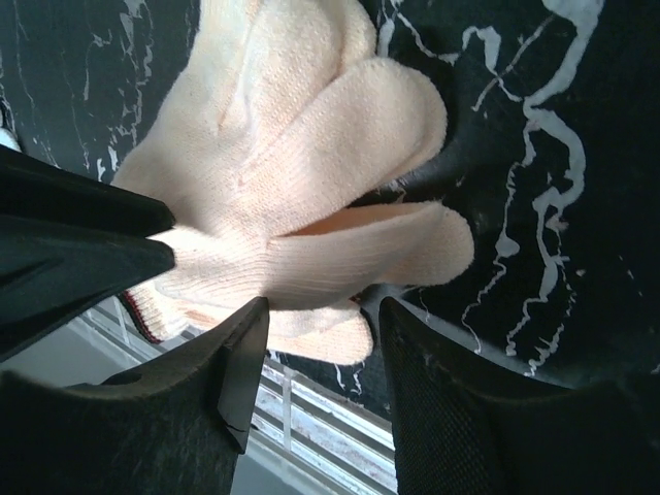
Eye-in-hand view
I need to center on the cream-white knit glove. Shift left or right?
left

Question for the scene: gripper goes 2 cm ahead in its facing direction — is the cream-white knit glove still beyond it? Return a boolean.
true

